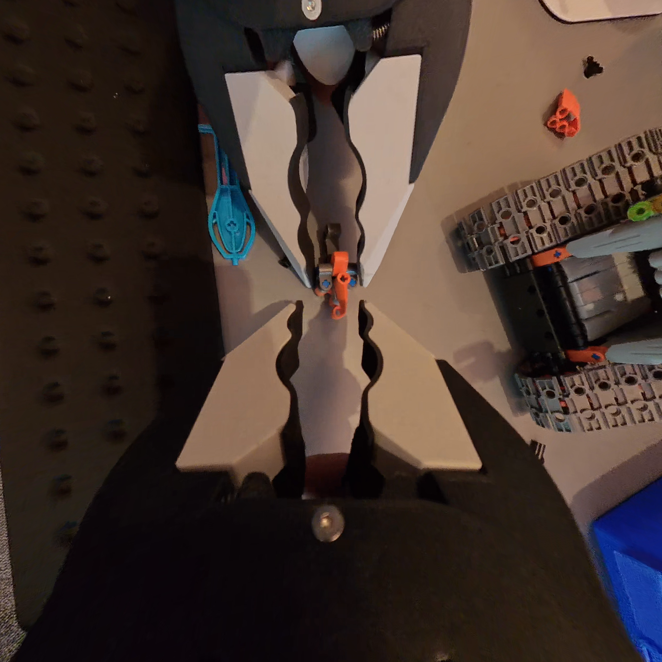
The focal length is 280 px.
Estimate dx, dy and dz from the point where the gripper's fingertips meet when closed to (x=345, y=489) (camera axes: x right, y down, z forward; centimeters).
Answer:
(0.9, 11.6, 2.4)

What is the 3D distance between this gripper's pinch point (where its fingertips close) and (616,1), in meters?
0.395

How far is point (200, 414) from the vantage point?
0.074 m

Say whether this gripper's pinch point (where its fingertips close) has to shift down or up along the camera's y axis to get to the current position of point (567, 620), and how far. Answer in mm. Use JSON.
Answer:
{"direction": "down", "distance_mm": 56}

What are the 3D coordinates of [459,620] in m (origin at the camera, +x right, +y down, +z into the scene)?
(0.018, 0.041, 0.039)

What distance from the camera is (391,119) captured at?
10.4 cm

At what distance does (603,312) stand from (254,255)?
218mm

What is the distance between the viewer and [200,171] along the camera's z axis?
6.32 inches

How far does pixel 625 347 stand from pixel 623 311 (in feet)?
0.104

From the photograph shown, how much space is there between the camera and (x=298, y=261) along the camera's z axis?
0.497ft

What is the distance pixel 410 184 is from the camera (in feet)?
0.394

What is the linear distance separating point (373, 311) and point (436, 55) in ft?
0.291

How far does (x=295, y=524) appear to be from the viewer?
4.9 cm

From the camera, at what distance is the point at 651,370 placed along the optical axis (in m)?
0.153

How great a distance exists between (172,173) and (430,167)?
17.1 centimetres

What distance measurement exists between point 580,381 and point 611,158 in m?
0.123

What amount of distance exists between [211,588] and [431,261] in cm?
20.3

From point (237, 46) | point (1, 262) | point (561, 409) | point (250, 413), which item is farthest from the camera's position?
point (561, 409)

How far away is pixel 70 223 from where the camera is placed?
134 millimetres

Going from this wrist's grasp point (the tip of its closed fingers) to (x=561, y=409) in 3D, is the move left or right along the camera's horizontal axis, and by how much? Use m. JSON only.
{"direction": "right", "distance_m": 0.145}

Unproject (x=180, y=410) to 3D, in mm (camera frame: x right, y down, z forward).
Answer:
(-41, 21, 75)

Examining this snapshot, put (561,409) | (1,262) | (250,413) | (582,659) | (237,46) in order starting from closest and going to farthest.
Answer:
(582,659) → (250,413) → (237,46) → (1,262) → (561,409)

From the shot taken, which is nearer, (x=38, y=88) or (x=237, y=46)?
(x=237, y=46)

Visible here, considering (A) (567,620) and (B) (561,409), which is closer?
(A) (567,620)

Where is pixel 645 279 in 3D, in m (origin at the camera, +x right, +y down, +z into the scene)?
(0.191, -0.031, 0.169)

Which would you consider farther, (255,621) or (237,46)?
(237,46)

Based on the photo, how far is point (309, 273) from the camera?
0.536 ft
